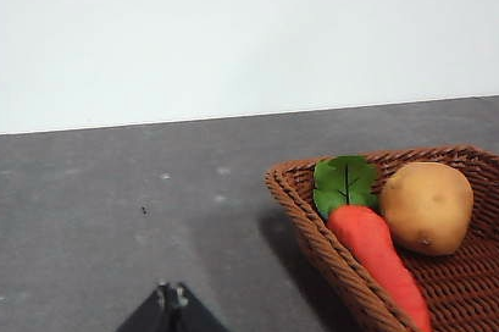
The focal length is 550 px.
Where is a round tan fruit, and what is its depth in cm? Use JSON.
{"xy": [426, 200], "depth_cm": 38.1}
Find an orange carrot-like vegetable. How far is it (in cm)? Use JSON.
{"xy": [359, 226], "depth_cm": 38.1}
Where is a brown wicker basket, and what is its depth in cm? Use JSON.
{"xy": [488, 292], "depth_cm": 36.4}
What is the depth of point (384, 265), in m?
0.34
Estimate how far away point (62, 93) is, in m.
0.74
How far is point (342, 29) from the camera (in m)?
0.76
